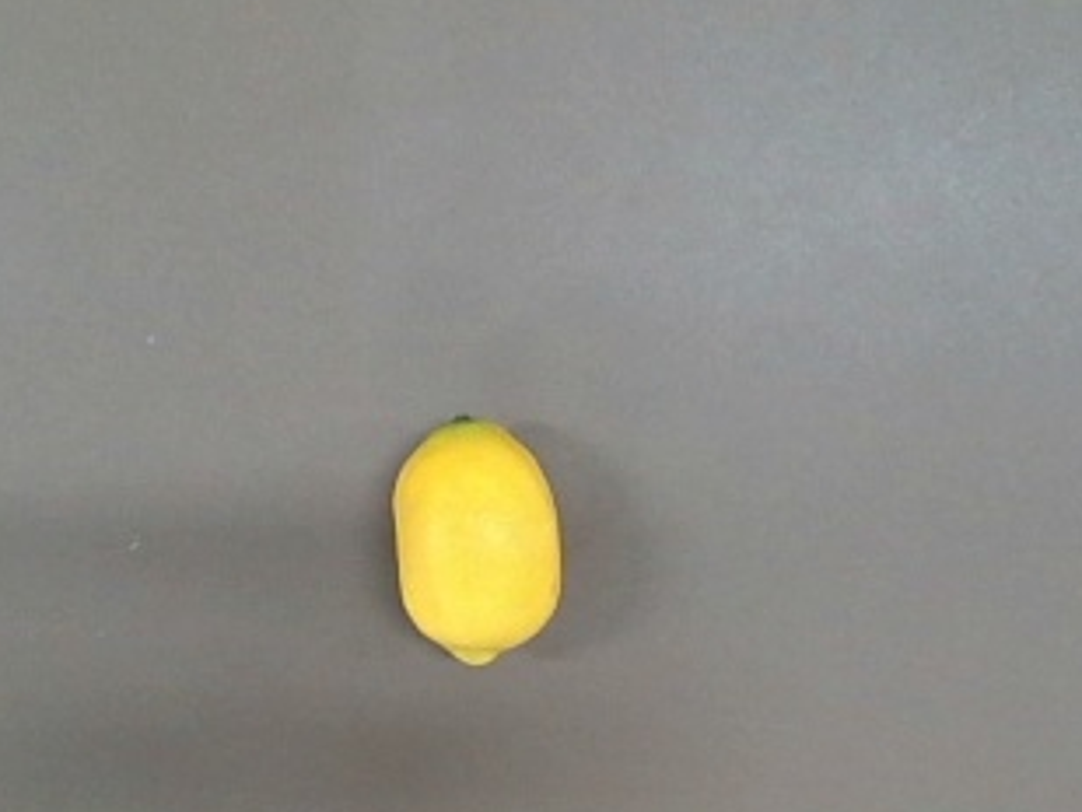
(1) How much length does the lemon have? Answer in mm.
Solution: about 89 millimeters
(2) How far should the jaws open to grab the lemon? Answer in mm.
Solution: about 58 millimeters
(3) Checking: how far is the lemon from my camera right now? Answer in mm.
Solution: about 480 millimeters
